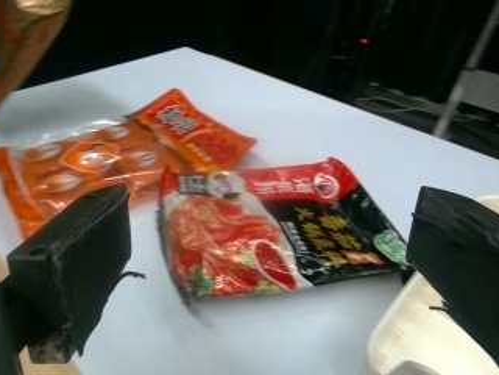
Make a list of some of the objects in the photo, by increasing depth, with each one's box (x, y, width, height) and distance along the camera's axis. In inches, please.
1. red black food packet: [159, 158, 248, 144], 11.4 in
2. red sauce packet: [129, 89, 127, 81], 16.4 in

